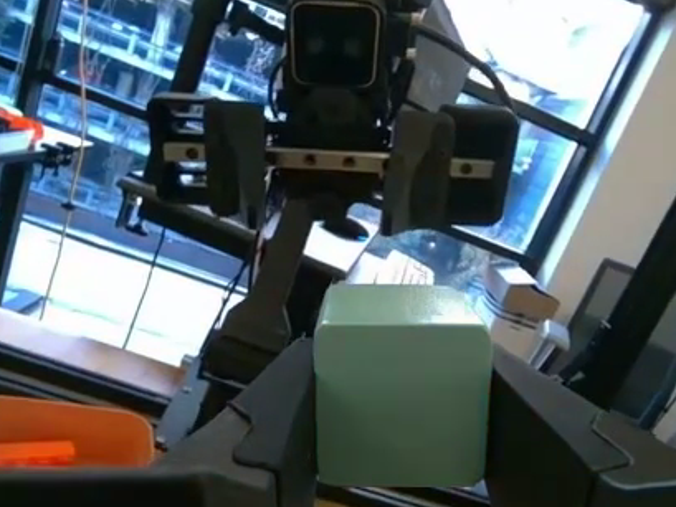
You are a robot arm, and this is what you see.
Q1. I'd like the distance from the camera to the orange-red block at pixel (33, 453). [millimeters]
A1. 446 millimeters

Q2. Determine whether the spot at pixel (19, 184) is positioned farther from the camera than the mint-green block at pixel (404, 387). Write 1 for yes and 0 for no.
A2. 1

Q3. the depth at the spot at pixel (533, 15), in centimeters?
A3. 323.4 centimeters

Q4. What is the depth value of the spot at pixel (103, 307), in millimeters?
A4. 2434 millimeters

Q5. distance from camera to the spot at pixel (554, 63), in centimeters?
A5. 330.4 centimeters

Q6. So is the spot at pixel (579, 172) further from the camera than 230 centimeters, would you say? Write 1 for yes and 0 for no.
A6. 1

